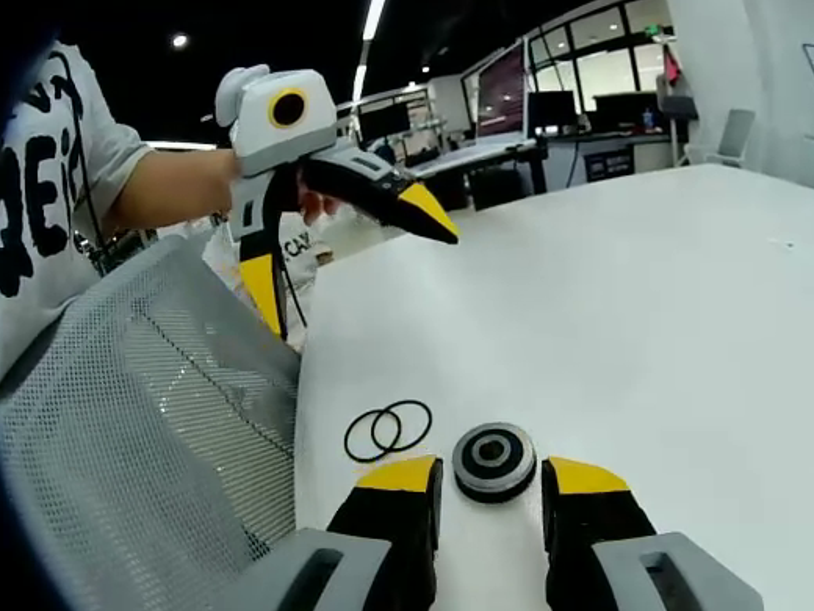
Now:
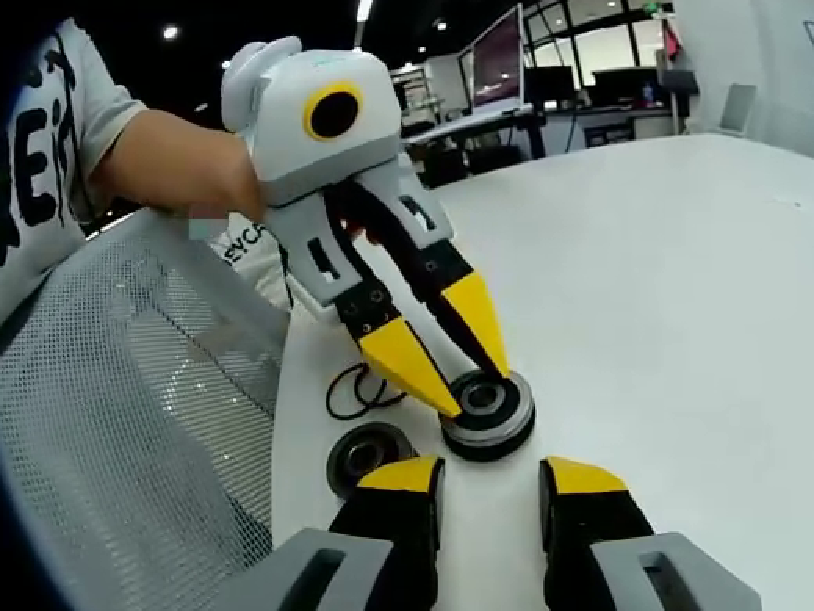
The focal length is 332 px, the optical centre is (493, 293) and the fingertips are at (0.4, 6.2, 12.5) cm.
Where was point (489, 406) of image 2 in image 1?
[496, 459]
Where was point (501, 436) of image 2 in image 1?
[506, 484]
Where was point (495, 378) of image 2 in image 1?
[502, 433]
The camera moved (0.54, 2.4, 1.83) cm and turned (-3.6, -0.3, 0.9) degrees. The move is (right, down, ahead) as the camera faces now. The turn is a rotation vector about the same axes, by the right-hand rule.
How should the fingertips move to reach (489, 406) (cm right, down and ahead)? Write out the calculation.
Match in image 1: (496, 459)
Lens distortion: too large to triangulate
Depth by eye ≈ 13.1 cm
Right of the camera = (x - centre x) × depth / focal length = (489 - 493) × 13.1 / 332 = -0.2 cm
Down from the camera = (y - centre y) × depth / focal length = (406 - 293) × 13.1 / 332 = 4.5 cm
Offset = (right, down, depth) - fingertips = (-0.2, 4.5, 13.1) - (0.4, 6.2, 12.5) = (-0.6, -1.7, 0.6) cm
Between the fingers? maybe
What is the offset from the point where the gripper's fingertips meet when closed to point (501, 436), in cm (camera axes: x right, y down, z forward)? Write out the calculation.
Match in image 1: (506, 484)
Lens distortion: too large to triangulate
Depth by eye ≈ 12.2 cm
Right of the camera ≈ 0.3 cm
Down from the camera ≈ 5.6 cm
Offset = (right, down, depth) - fingertips = (0.3, 5.6, 12.2) - (0.4, 6.2, 12.5) = (-0.1, -0.6, -0.3) cm
Between the fingers? yes
